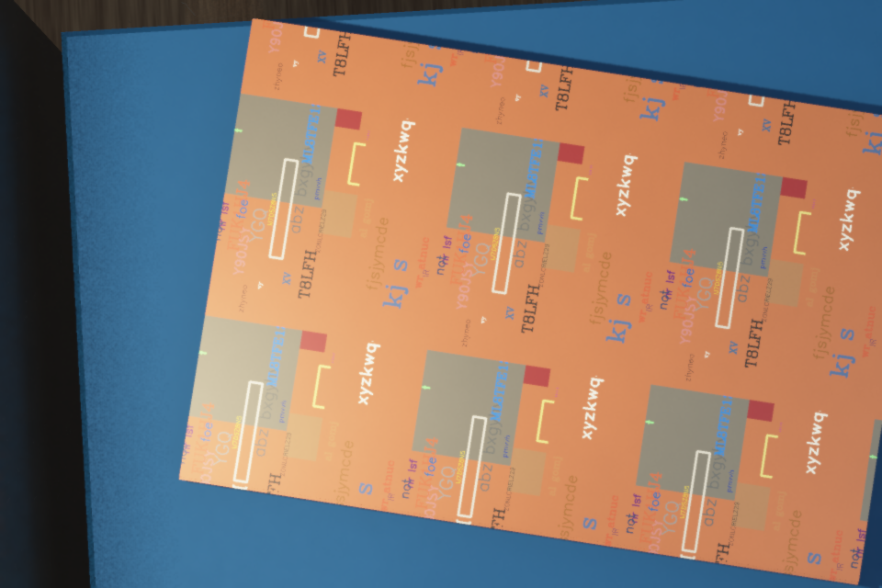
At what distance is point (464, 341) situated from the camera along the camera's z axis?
0.945 metres

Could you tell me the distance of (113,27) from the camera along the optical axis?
1708mm

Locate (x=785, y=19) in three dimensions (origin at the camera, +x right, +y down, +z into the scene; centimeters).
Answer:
(11.2, -8.9, 96.4)

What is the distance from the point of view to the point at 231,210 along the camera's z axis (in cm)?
94.8

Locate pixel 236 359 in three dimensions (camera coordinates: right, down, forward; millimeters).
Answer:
(-65, 21, 945)

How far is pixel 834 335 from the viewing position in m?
0.945

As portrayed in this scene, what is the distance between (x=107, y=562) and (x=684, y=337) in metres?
0.199

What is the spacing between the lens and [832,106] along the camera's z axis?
962 millimetres

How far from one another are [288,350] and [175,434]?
47mm

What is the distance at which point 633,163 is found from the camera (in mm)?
948

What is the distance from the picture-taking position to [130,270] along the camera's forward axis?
0.959 m

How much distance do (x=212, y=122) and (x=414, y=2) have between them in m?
0.758

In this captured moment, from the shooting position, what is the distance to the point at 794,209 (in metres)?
0.948

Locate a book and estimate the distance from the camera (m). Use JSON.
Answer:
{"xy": [546, 303], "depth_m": 0.946}

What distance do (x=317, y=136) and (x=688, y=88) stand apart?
4.71 inches
